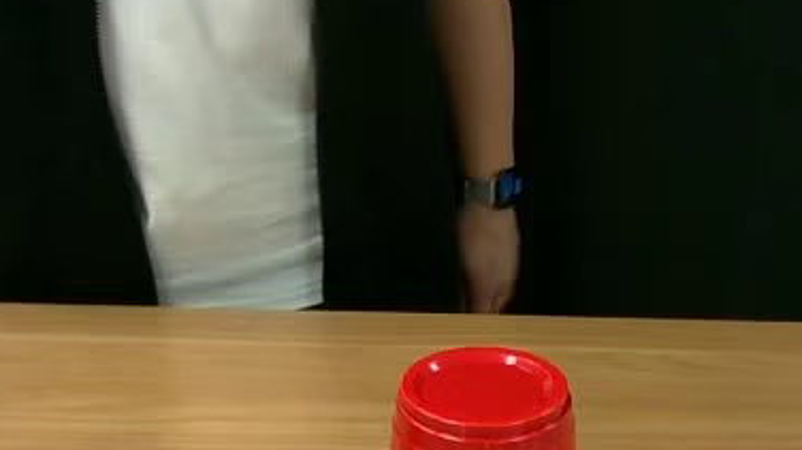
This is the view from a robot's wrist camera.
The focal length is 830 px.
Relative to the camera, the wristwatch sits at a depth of 70.9 centimetres.
